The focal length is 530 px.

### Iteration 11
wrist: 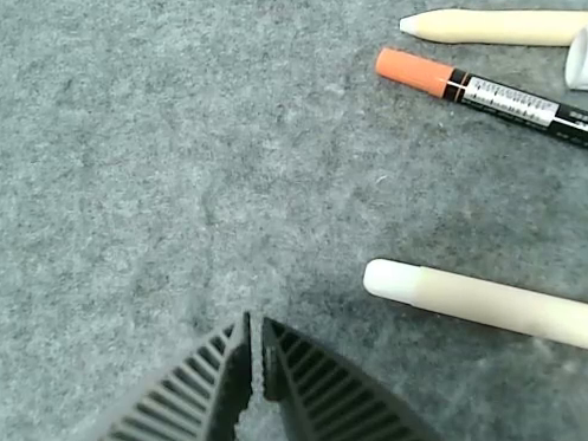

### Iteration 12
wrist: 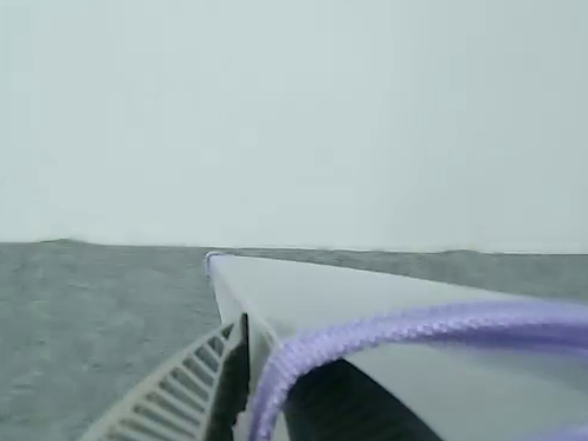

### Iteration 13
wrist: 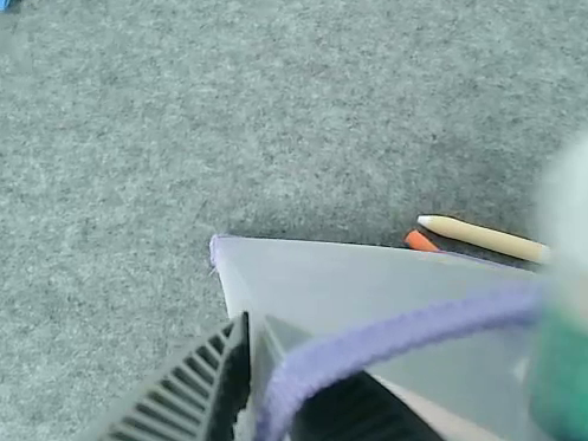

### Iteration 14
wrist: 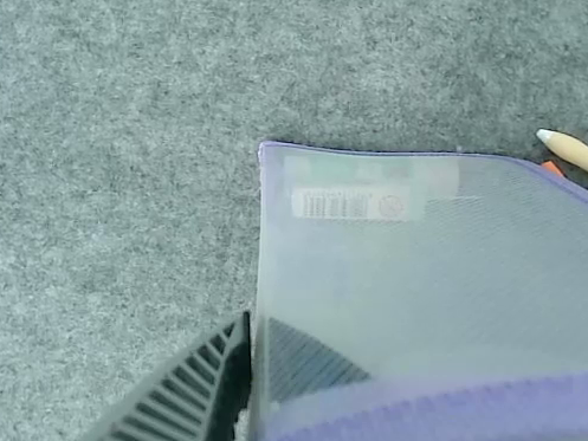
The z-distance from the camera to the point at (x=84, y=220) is 27 centimeters.
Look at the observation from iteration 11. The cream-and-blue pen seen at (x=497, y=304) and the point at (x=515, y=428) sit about 3 centimeters from each other.
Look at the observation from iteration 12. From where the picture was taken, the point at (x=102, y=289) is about 45 centimeters away.
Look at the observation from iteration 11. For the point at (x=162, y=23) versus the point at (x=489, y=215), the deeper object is the point at (x=162, y=23).
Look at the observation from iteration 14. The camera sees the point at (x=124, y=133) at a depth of 28 centimeters.
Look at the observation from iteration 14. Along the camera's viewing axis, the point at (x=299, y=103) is 28 centimeters out.
